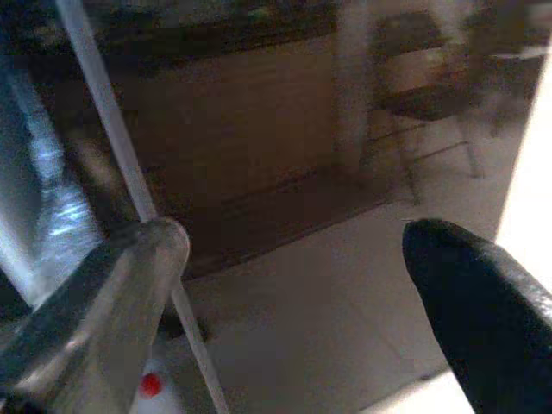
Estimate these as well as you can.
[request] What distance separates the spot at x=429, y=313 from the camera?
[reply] about 8.8 centimeters
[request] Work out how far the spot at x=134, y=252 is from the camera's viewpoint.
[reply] about 7.6 centimeters
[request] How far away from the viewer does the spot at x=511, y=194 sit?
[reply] about 55.7 centimeters
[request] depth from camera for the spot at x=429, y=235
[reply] about 9.0 centimeters
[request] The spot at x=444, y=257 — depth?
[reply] about 8.1 centimeters
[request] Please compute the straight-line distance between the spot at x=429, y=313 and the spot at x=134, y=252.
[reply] about 7.3 centimeters
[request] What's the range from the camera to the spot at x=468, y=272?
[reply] about 7.4 centimeters
